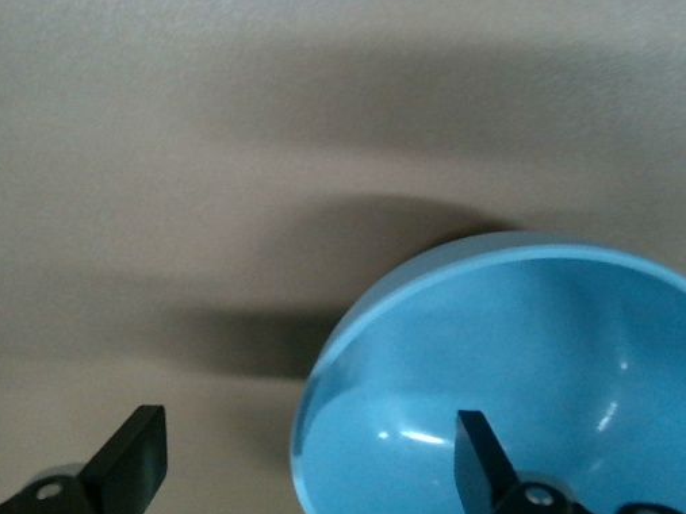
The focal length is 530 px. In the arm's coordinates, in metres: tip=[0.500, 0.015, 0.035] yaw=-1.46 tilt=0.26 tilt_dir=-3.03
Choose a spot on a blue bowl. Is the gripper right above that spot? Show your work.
Blue bowl: pixel (614, 379)
Spot straight below the gripper: (310, 440)
Offset right in the image ≈ 0.111 m
Offset up in the image ≈ -0.001 m
Image right, in the arm's axes = (cos(yaw), sin(yaw)) = (cos(-1.46), sin(-1.46)) = (0.111, -0.994)
Image up, in the arm's axes = (-sin(yaw), cos(yaw)) = (0.994, 0.111)
Move = offset right × image right + offset up × image up = 0.111 × (0.111, -0.994) + (-0.001) × (0.994, 0.111) = (0.011, -0.110) m
Goal = tip + move = (0.500, 0.015) + (0.011, -0.110) = (0.511, -0.095) m
Length of the move = √(0.011² + (-0.110)²) = 0.111 m
Lined up (within 0.02 m)? 0.111 ≥ 0.02, so no
